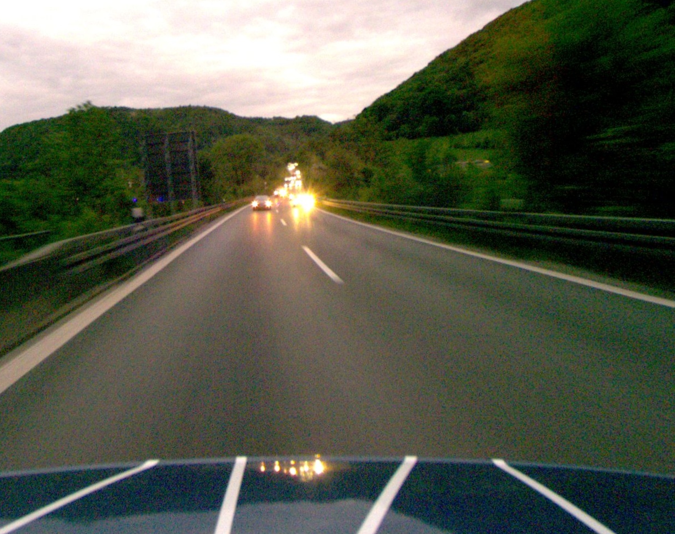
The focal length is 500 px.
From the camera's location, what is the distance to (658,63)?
1383cm

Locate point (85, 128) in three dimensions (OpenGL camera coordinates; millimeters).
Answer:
(-18711, 10125, -33676)

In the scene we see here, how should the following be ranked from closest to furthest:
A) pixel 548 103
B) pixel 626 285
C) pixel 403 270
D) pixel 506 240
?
pixel 626 285
pixel 403 270
pixel 506 240
pixel 548 103

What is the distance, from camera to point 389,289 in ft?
31.5

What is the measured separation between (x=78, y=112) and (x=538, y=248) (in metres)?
34.6

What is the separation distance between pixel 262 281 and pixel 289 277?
28.8 inches

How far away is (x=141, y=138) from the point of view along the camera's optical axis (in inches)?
1483

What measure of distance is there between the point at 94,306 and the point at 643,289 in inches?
346

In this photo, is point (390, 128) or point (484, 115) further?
point (390, 128)

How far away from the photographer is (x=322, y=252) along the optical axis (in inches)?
616

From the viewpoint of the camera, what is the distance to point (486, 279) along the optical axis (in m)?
10.6

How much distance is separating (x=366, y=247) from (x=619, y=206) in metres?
6.89

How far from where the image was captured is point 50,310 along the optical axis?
634 centimetres

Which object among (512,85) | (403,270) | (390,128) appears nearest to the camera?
(403,270)

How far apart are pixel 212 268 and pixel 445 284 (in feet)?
17.2

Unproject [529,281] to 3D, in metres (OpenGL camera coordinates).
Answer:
(3.48, -0.22, -10.41)

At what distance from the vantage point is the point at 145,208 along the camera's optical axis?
1607 inches

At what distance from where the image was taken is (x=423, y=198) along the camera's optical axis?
27.9 metres

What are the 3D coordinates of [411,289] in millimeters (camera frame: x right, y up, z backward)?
(1252, -373, -9651)

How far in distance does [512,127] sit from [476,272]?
5085mm

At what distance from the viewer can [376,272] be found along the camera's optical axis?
1164cm

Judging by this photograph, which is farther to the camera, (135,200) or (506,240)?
(135,200)
